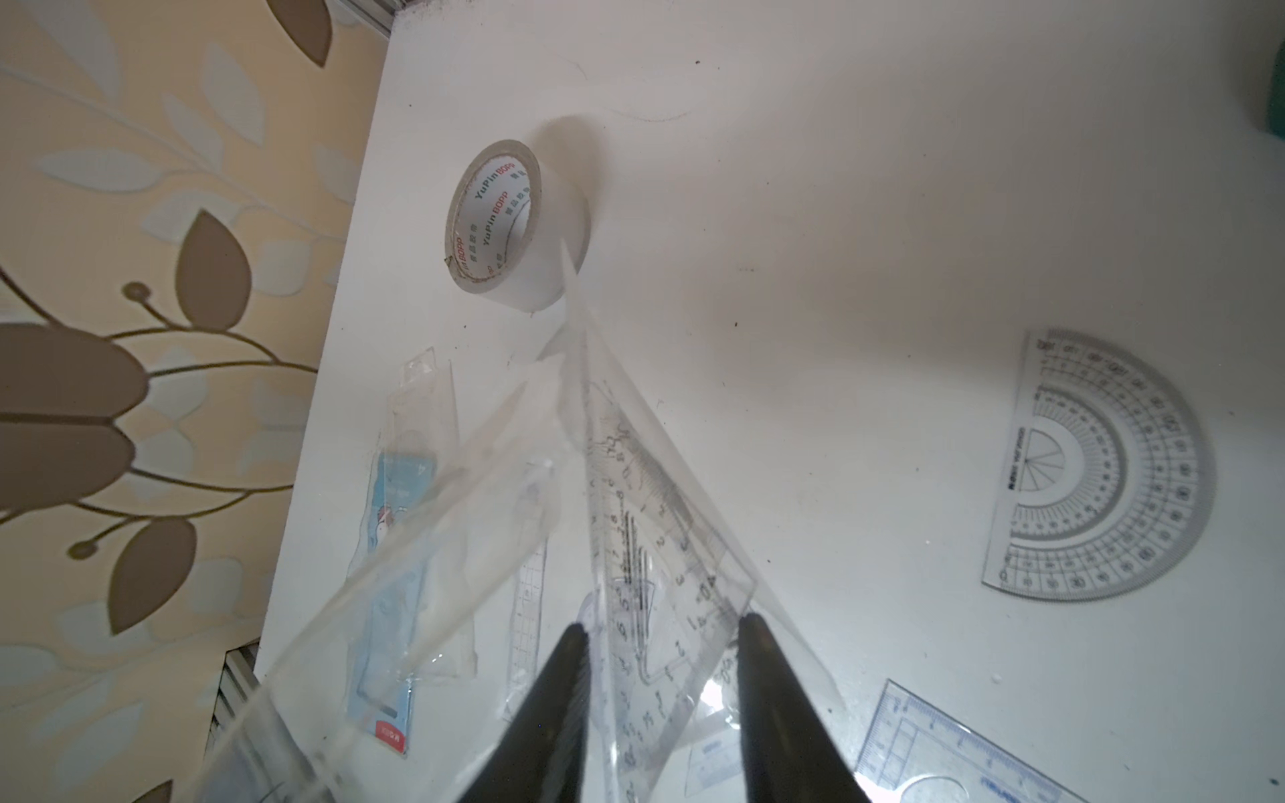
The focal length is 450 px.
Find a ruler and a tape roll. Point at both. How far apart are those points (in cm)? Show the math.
Ruler: pixel (921, 745), depth ≈ 18.5 cm
Tape roll: pixel (515, 193), depth ≈ 33.1 cm
Gap across the image ≈ 34.5 cm
Depth gap = 33.1 − 18.5 = 14.6 cm
Distance = √(gap across the image² + depth gap²) = √(34.5² + 14.6²) = 37.5 cm
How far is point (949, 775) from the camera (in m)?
0.180
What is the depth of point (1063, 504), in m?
0.170
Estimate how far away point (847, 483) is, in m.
0.210
